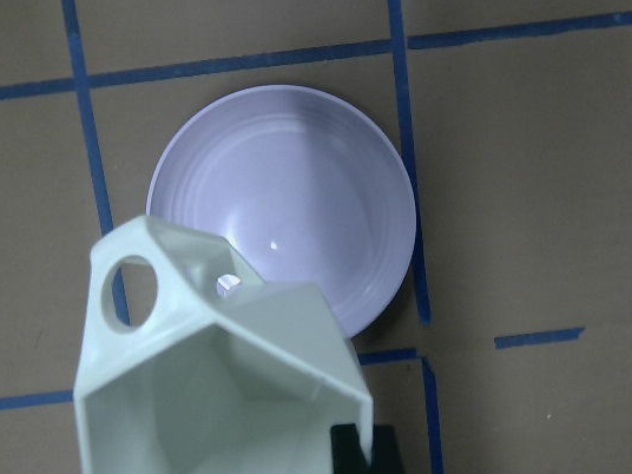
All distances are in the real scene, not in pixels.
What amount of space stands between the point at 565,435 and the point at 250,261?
30.1cm

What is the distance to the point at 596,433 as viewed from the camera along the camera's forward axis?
0.450 metres

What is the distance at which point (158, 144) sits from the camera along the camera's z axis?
1.375ft

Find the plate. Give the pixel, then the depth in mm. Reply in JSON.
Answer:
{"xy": [298, 193], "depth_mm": 421}

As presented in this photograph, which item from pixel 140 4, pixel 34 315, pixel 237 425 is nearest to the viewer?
pixel 237 425

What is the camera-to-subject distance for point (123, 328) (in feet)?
0.548

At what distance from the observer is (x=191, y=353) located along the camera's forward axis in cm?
21.6

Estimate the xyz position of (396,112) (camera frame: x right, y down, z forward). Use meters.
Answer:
(0.061, -0.095, 0.416)

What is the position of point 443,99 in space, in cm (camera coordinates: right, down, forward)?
(9.7, -10.4, 41.5)

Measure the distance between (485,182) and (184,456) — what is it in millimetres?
315

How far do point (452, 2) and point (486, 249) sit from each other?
18.8 cm

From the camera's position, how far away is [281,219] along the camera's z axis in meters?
0.424

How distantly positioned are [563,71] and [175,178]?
30.3cm

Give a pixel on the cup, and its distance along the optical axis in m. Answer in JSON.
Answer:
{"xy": [216, 407], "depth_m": 0.219}

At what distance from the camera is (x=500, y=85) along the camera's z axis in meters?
0.414

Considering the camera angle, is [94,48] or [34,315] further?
[34,315]

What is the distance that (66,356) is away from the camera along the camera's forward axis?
1.447 feet

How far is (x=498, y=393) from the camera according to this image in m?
0.445
